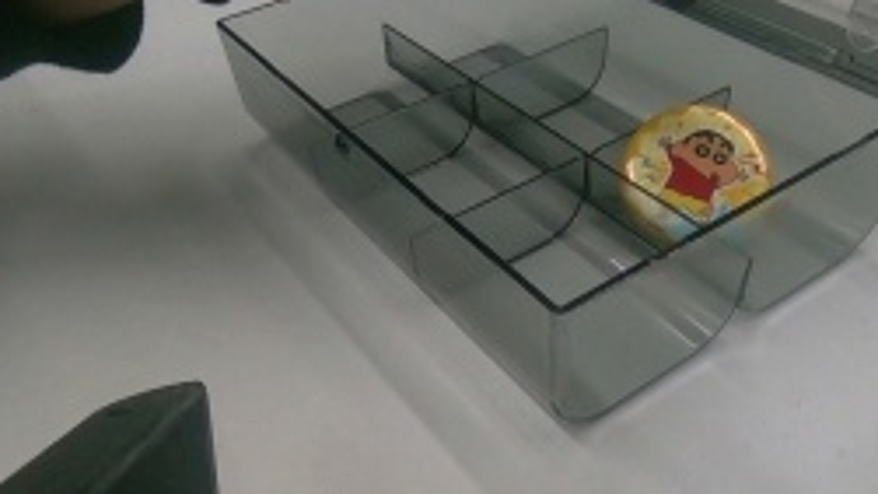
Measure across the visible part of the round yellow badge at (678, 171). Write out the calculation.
True span: about 4.4 cm
Opposite edges: (628, 199), (754, 130)
Span in pixels = sqrt((754 - 628)^2 + (199 - 130)^2) = 144 px
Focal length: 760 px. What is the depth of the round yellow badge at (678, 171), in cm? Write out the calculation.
Depth = focal length * true span / span in pixels = 760 * 4.4 / 144 = 23.2 cm
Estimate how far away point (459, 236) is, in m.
0.17
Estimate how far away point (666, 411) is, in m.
0.19
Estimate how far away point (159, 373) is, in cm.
20.8
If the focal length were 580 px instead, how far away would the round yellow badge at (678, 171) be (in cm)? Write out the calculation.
Depth = focal length * true span / span in pixels = 580 * 4.4 / 144 = 17.7 cm
